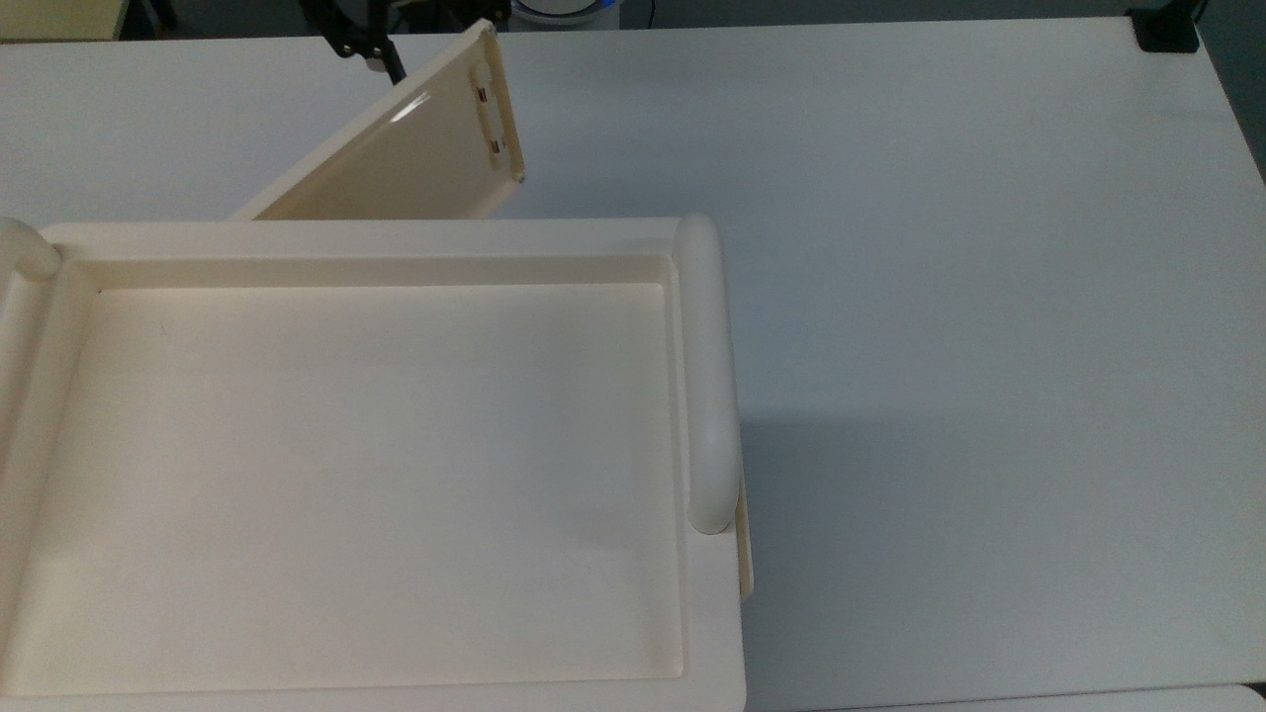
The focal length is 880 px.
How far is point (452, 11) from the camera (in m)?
0.571
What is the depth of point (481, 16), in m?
0.583
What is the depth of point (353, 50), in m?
0.588
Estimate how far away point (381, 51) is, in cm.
59.1
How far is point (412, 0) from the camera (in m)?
0.568
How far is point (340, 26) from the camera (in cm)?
57.4
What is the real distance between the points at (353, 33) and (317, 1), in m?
0.035
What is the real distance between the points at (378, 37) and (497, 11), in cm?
8.1
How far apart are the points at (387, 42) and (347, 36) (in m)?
0.030
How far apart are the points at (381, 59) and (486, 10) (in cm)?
8.1
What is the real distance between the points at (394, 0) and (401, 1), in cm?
0.4
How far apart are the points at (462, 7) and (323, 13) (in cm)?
8.8
